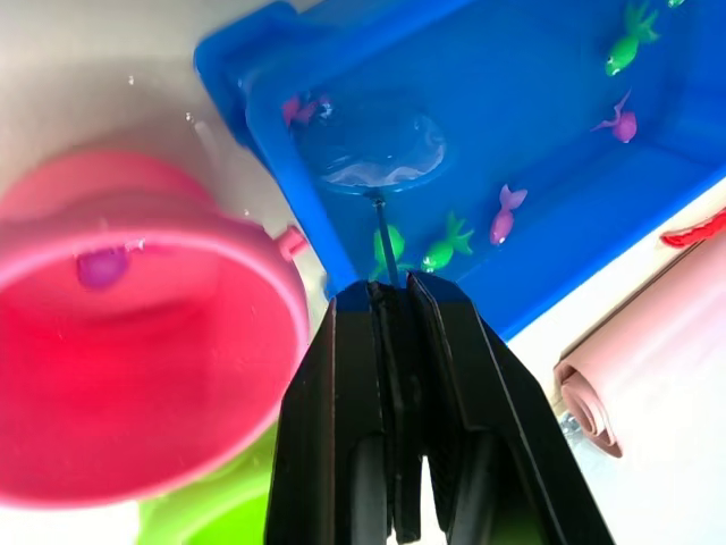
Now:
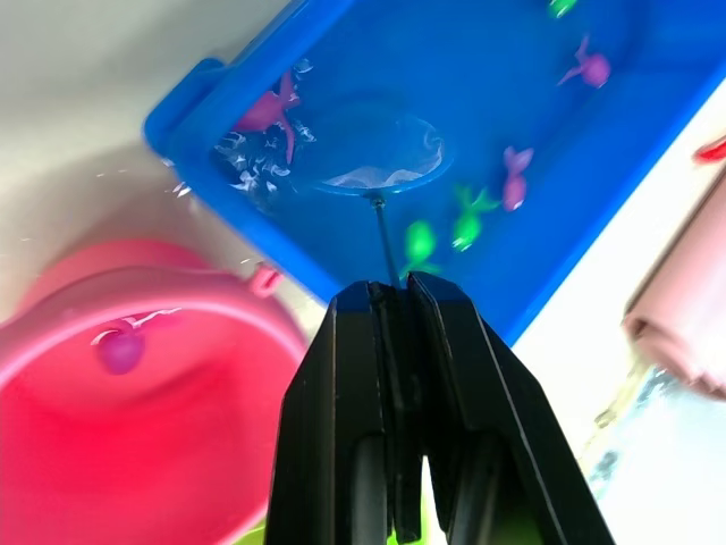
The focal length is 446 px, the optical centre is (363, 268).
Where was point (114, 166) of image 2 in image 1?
[150, 77]
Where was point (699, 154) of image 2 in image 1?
[663, 237]
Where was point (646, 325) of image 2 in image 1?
[575, 373]
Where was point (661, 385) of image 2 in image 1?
[568, 430]
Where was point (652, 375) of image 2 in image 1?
[563, 418]
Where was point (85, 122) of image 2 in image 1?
[136, 23]
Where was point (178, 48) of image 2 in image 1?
out of view
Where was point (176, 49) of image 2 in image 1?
out of view
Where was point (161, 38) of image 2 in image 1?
out of view
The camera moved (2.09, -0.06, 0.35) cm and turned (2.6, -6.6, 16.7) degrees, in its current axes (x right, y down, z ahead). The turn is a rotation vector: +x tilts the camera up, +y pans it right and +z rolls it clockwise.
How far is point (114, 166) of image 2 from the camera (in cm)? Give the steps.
Match in image 1: (150, 77)
Lens distortion: small
Corrected for the turn = (150, 77) rotated by (-2.6, 6.6, -16.7) degrees = (173, 166)
Parallax in x = 173 - 114 = 59 px
Pixels from centre = 173 - 363 = -190 px
Depth = (focal length · move right - pixels from centre · move ahead) / parallax = (446 · 2.09 - (-190) · 0.35) / 59 = (932.14 - (-66.5)) / 59 = 998.64 / 59 = 16.9 cm
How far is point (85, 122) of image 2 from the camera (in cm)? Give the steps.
Match in image 1: (136, 23)
Lens distortion: small
Corrected for the turn = (136, 23) rotated by (-2.6, 6.6, -16.7) degrees = (148, 123)
Parallax in x = 148 - 85 = 63 px
Pixels from centre = 148 - 363 = -215 px
Depth = (focal length · move right - pixels from centre · move ahead) / parallax = (446 · 2.09 - (-215) · 0.35) / 63 = (932.14 - (-75.25)) / 63 = 1007.39 / 63 = 16.0 cm
